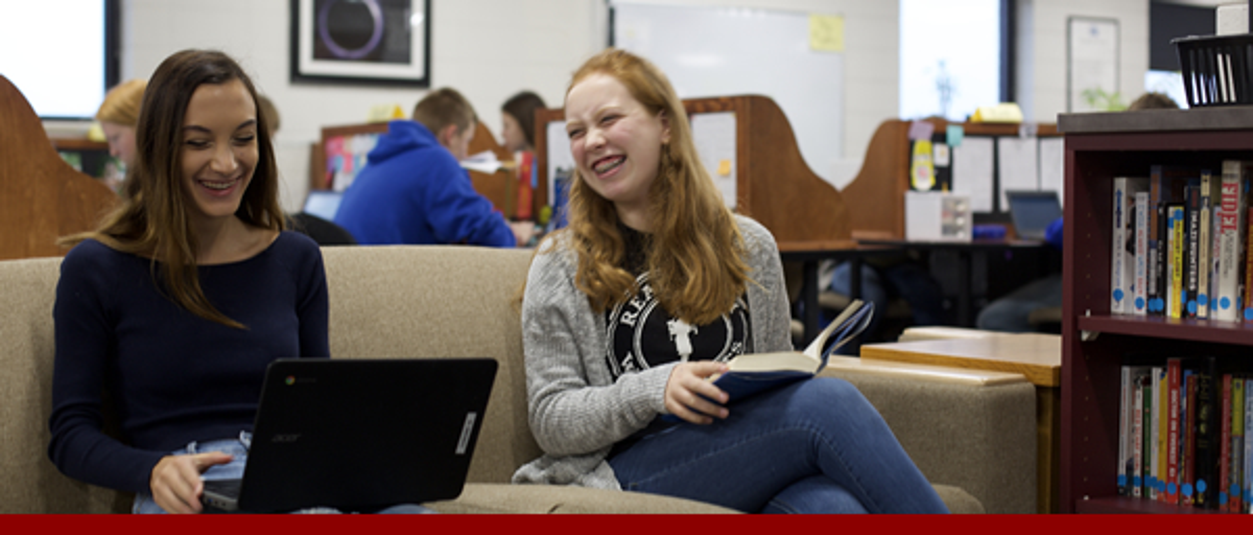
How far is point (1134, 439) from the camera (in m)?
1.805
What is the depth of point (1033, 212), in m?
4.691
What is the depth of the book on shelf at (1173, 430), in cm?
174.9
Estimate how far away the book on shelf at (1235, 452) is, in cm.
168.8
